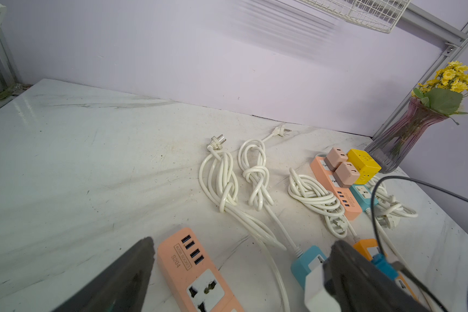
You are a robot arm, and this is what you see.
What forward advance puts the fingertips level with the peach power strip located at (202, 293)? In inches, please.

2.2

What forward advance puts the fingertips level with the yellow cube socket? In inches, please.

12.5

What forward advance puts the fingertips level with the plug located at (312, 258)? In inches, please.

4.8

The peach power strip located at (202, 293) is on the left or the right of the end effector?

left

Where does the yellow cube socket sit, left or right, with respect to the gripper?

right

To aim at the plug located at (312, 258), where should the TCP go, across and up or down? In inches, please.

4.3 right, 7.5 down

